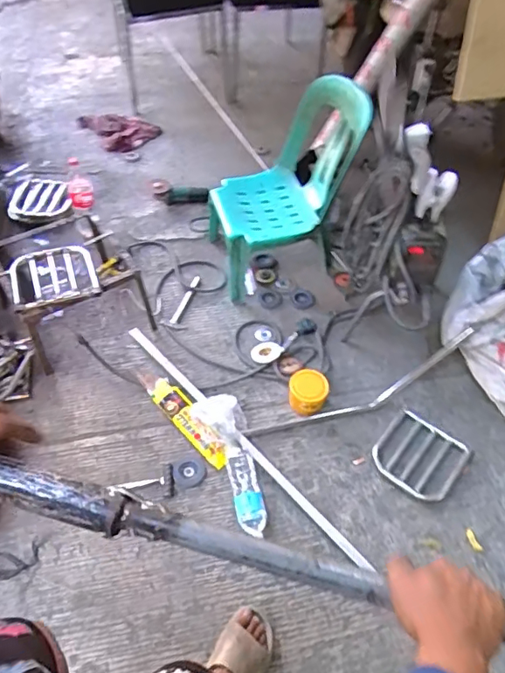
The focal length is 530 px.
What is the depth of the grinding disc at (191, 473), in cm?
154.5
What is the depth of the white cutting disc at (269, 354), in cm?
179.8
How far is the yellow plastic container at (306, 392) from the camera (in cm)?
166.6
